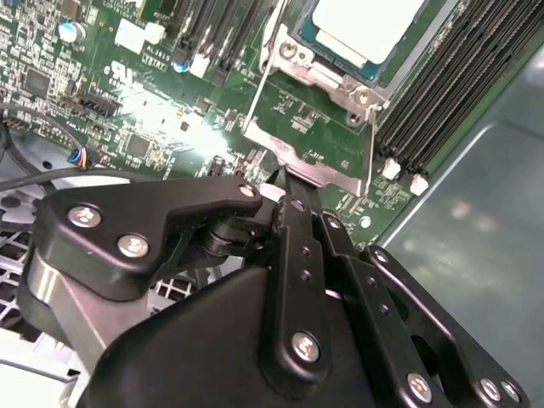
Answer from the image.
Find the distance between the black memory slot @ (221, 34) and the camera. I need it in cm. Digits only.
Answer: 16.5
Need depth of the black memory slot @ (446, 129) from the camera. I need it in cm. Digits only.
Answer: 19.1
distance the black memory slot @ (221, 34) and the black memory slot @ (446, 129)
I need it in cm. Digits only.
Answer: 13.4
